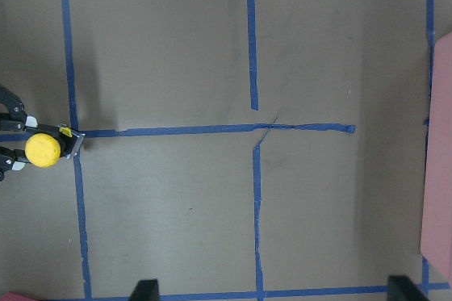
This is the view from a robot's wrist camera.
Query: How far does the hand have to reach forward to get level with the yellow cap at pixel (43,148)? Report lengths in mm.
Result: 258 millimetres
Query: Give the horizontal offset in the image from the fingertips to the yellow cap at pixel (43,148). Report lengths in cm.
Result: 24 centimetres to the left
